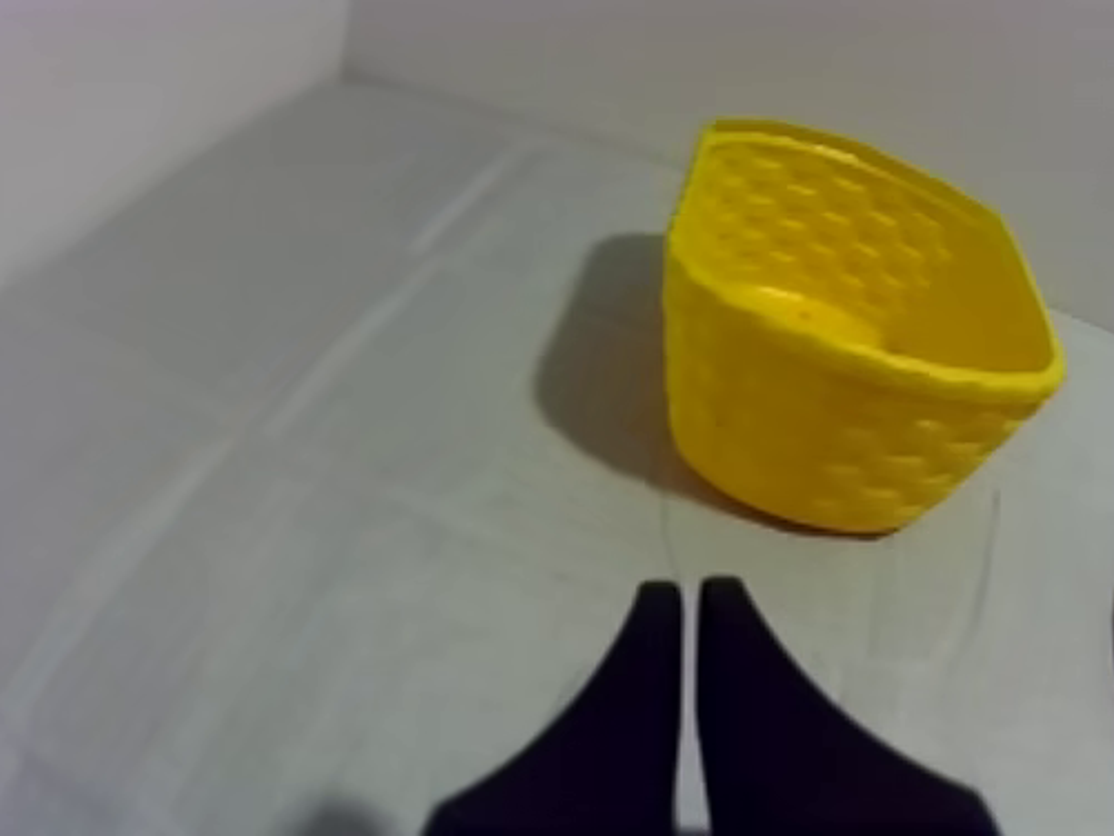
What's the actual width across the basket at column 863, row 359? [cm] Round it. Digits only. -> 17
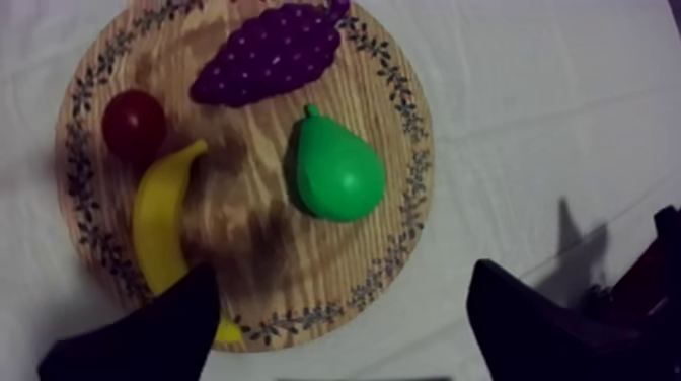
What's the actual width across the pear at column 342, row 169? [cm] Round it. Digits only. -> 7
